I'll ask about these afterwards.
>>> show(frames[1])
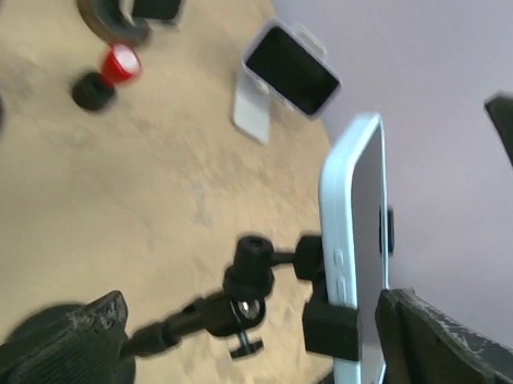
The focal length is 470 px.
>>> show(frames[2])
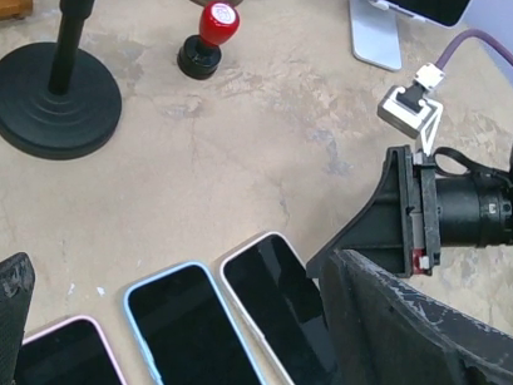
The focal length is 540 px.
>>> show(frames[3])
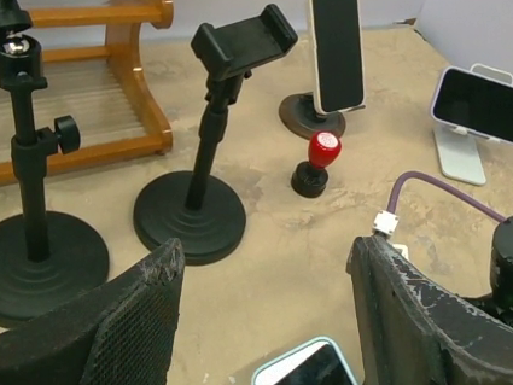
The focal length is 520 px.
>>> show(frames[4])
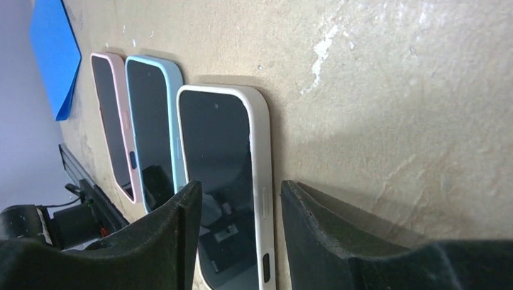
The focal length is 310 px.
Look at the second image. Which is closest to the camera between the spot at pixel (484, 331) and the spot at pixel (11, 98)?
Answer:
spot at pixel (484, 331)
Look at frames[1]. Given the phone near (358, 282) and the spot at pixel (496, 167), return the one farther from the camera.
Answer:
spot at pixel (496, 167)
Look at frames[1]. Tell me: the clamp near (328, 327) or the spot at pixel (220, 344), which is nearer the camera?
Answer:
clamp near (328, 327)
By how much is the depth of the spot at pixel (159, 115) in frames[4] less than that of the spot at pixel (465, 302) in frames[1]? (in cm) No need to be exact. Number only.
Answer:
56
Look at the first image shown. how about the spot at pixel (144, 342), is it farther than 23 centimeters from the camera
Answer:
Yes.
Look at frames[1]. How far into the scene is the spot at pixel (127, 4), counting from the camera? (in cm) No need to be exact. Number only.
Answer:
50
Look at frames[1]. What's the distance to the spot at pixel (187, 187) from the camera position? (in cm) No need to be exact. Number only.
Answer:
56
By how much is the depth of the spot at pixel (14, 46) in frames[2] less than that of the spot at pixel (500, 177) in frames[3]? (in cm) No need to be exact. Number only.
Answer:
26
